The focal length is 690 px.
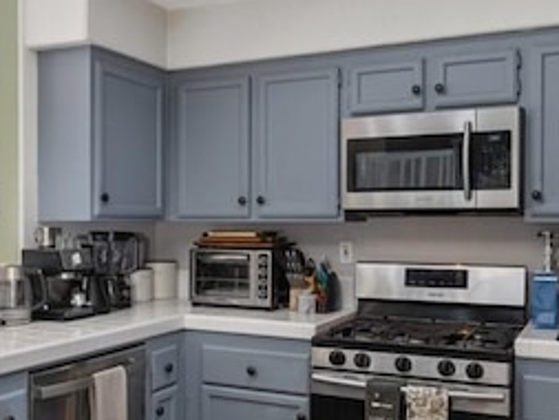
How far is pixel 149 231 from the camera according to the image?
3817mm

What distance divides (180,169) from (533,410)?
6.51 ft

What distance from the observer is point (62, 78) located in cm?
312

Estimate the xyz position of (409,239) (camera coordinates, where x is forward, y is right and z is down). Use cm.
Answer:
(323, 61, 14)

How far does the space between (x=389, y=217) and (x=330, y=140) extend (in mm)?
472

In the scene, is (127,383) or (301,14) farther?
(301,14)

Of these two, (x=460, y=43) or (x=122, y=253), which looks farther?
(x=122, y=253)

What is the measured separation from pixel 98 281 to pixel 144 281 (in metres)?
0.37

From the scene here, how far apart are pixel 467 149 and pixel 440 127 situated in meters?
0.15

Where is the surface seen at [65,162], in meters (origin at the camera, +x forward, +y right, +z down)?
(3.11, -0.95, -0.21)

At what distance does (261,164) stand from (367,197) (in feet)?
1.90

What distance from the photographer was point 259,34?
130 inches

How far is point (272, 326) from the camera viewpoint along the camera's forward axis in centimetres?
284

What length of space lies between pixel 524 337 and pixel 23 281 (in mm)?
2047

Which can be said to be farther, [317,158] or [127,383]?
[317,158]

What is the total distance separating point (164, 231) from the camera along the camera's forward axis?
12.6 ft

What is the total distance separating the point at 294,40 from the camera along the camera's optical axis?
3217 millimetres

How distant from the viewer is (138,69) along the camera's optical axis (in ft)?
11.0

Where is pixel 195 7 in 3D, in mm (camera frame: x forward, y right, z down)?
(3462, -413, -998)

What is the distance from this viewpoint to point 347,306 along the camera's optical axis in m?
3.36

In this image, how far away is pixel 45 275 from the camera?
301 centimetres
